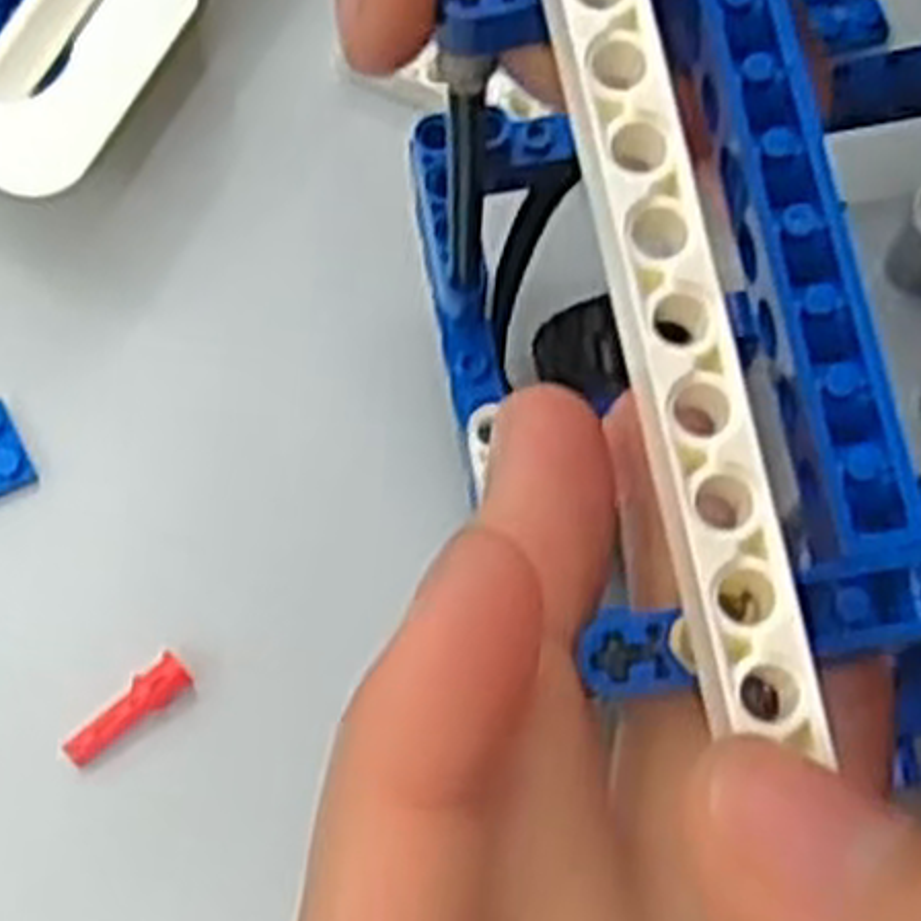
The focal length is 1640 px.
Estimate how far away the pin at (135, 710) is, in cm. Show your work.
Edge pixels: (67, 760), (185, 664)
True span ~ 2.5 cm
Apparent span = sqrt((185 - 67)**2 + (760 - 664)**2) = 152 px
Depth = focal length * true span / apparent span = 1640 * 2.5 / 152 = 27.0 cm
